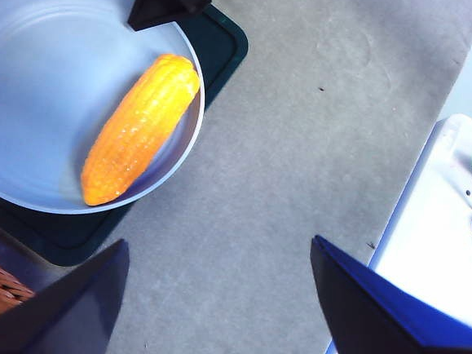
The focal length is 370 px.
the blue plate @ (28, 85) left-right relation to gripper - Left.
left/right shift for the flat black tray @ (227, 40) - Right: 6 millimetres.
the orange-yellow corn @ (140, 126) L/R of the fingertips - Left.
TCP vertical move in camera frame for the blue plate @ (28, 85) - Up.
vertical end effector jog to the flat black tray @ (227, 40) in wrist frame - Up: 52 millimetres.
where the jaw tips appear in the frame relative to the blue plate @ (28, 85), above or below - Below.
